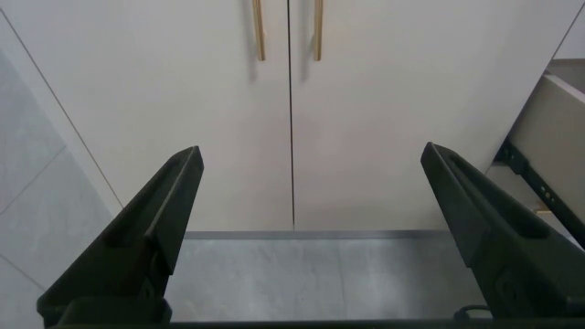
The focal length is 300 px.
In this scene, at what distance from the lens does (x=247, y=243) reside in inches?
31.32

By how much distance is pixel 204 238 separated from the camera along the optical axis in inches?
31.68

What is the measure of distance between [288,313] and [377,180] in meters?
0.364

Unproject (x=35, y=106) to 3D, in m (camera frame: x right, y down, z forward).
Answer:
(-0.401, -0.095, 0.470)

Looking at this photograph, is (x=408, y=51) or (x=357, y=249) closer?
(x=408, y=51)

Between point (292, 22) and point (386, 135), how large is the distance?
0.829 ft

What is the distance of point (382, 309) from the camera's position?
0.691 meters

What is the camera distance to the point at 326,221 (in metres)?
0.692

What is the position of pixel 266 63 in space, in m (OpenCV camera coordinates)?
(-0.034, -0.149, 0.434)

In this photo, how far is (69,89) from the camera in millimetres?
457

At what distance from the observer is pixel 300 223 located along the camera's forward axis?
69.3cm

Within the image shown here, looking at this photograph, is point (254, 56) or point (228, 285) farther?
point (228, 285)

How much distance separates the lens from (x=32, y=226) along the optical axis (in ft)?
1.533

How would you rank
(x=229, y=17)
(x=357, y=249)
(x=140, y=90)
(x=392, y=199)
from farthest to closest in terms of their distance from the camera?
(x=357, y=249)
(x=392, y=199)
(x=140, y=90)
(x=229, y=17)

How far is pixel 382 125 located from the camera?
0.514 metres

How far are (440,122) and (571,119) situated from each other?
0.608 ft

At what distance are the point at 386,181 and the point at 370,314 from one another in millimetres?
321
